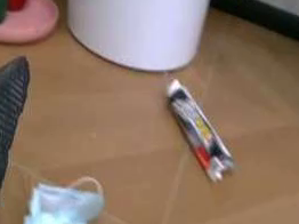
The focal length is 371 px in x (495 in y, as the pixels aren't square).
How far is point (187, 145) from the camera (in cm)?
68.3
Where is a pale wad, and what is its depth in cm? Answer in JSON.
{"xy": [59, 219], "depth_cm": 47.5}
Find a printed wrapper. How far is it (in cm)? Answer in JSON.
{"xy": [199, 132], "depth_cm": 67.1}
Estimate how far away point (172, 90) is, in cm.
75.0
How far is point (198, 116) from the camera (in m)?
0.698
